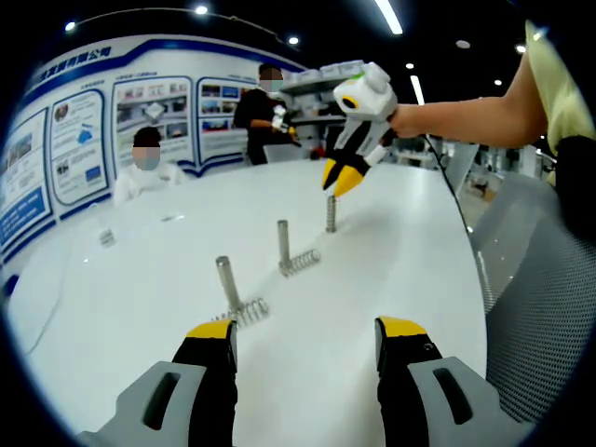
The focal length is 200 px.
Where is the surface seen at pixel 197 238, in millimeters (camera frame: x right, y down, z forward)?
(-182, 18, 312)

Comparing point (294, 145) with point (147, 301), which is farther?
point (294, 145)

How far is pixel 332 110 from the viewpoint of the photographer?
222.2cm

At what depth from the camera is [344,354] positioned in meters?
0.13

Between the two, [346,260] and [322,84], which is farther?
[322,84]

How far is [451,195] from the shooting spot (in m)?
0.57

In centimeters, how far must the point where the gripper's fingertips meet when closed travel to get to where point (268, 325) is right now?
6.0

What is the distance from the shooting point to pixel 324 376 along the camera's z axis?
0.11 metres

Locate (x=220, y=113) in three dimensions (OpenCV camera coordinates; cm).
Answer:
(-101.3, -143.0, 199.7)

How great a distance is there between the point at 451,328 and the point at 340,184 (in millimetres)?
227

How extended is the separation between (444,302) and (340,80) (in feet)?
8.76

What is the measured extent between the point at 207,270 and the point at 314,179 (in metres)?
0.60

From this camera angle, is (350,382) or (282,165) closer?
(350,382)

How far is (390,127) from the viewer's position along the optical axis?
23.1 centimetres

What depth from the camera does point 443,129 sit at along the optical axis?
23.7 centimetres

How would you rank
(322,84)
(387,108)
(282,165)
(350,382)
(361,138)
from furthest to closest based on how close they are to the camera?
(322,84)
(282,165)
(361,138)
(387,108)
(350,382)

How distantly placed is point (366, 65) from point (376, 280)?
0.28 m

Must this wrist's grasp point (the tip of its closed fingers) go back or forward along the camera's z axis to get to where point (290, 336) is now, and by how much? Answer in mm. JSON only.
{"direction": "forward", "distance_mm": 32}

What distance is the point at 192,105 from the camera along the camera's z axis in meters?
1.67

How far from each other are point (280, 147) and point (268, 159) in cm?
15.6

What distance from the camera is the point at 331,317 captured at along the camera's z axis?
0.17m

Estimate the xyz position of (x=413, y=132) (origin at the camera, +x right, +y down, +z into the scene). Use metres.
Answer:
(0.181, -0.156, 0.257)

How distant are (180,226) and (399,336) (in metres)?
0.42

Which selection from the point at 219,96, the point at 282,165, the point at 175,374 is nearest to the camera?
the point at 175,374

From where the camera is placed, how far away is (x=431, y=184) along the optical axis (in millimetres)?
718

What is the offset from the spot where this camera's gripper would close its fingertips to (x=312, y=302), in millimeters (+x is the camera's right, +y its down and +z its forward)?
(7, 14, 69)

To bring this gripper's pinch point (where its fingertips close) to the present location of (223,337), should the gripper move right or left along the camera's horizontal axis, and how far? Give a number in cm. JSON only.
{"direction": "left", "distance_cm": 4.1}
